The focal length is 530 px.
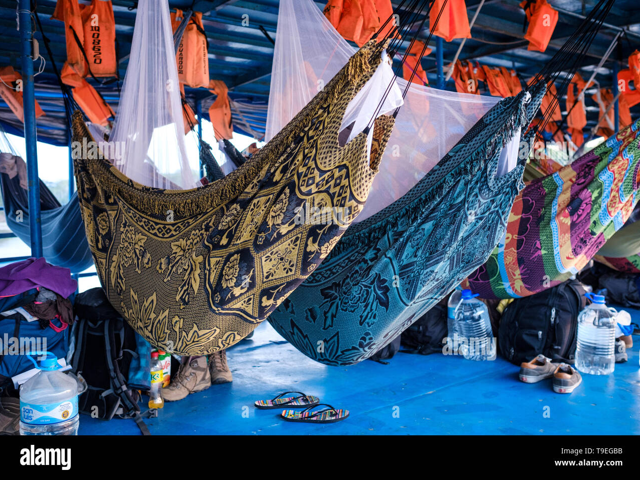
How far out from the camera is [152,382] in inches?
89.3

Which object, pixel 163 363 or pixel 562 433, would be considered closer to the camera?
pixel 562 433

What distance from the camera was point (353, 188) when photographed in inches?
49.0

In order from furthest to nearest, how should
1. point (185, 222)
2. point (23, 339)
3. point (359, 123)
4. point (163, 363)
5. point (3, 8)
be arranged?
1. point (3, 8)
2. point (163, 363)
3. point (23, 339)
4. point (185, 222)
5. point (359, 123)

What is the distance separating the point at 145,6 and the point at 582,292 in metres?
2.53

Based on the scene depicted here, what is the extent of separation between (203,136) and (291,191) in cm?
463

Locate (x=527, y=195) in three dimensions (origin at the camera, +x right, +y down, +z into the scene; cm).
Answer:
(95, -20, 244)

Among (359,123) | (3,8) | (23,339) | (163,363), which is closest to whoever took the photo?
(359,123)

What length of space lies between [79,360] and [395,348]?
5.33 feet

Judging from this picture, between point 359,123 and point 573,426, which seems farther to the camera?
point 573,426

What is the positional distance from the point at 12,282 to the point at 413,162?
1563mm

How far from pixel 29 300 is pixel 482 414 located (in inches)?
70.7

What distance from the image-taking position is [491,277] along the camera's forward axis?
2.45 meters

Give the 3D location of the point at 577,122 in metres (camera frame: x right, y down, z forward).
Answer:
(2.49, -1.14, 5.16)

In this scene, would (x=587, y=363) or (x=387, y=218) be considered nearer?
(x=387, y=218)

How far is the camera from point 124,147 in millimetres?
2029

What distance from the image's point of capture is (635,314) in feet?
12.5

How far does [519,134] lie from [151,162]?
1.35m

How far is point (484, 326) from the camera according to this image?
9.98 ft

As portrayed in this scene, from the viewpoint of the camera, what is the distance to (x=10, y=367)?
1.88 meters

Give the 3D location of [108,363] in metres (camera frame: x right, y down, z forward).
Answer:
(-0.84, 0.49, 2.11)

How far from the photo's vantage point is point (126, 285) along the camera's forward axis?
1.69m

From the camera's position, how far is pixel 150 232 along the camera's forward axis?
5.37ft
